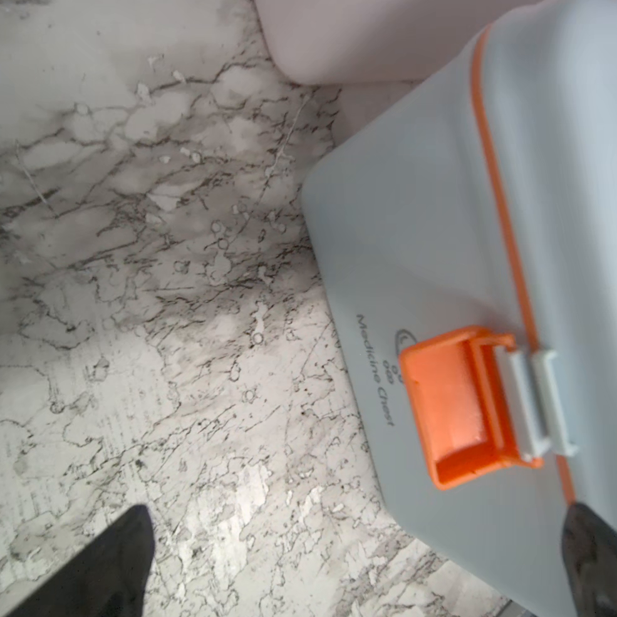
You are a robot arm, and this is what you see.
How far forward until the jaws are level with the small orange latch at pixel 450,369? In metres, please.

0.045 metres.

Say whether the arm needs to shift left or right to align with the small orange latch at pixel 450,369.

Right.

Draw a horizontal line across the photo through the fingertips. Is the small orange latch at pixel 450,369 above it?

Yes.

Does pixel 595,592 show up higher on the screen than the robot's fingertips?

No.

